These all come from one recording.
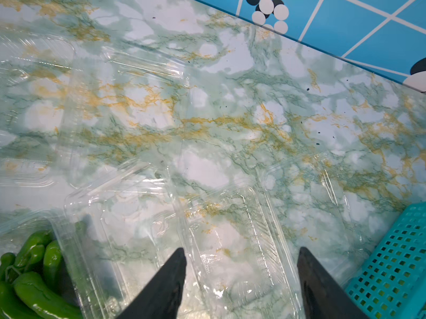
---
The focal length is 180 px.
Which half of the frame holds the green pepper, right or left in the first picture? left
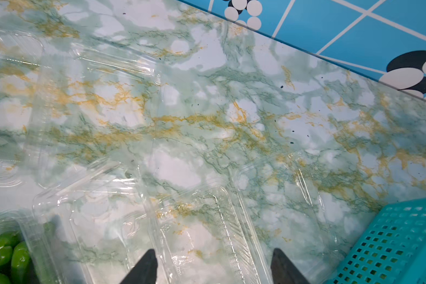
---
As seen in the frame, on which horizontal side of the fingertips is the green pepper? left
